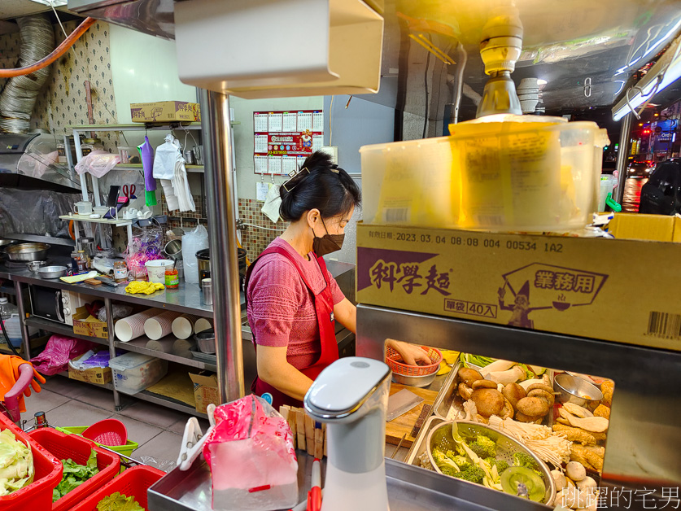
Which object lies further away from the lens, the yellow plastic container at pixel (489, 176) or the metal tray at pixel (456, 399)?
the metal tray
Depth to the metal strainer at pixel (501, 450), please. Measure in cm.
89.5 centimeters
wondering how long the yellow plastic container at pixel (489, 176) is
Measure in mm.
288 millimeters
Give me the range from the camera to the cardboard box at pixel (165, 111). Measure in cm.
212.7 centimeters
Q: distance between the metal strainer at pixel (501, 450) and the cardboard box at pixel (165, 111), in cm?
189.4 centimeters
